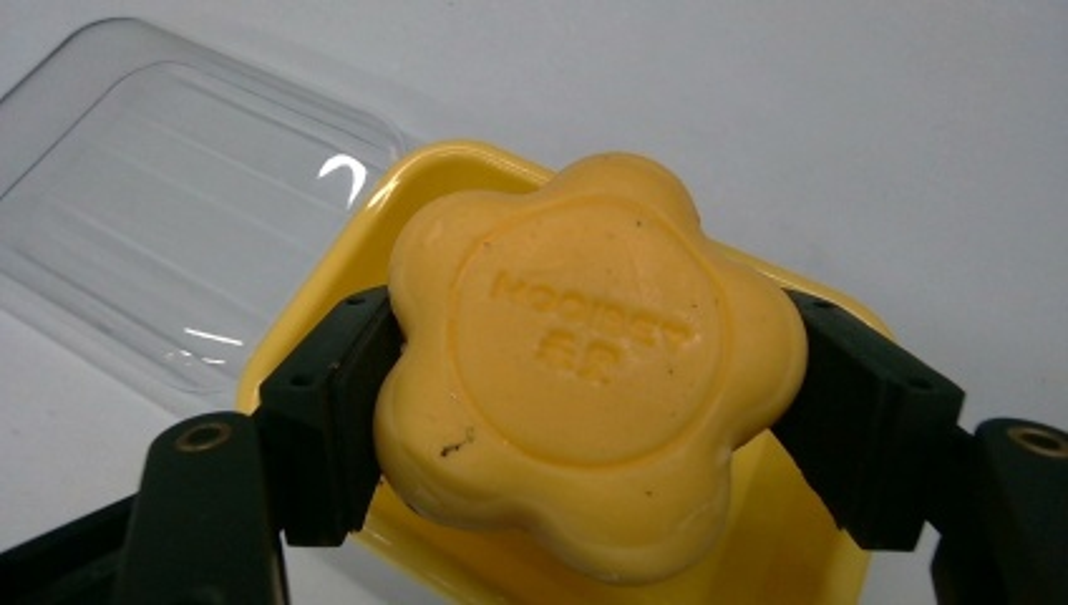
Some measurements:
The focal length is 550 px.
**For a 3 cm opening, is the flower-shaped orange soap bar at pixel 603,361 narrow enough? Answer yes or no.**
no

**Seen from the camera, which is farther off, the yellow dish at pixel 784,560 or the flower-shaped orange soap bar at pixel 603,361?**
Probably the yellow dish.

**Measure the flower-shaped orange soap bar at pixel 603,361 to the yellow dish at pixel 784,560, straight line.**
Roughly 8.2 cm.

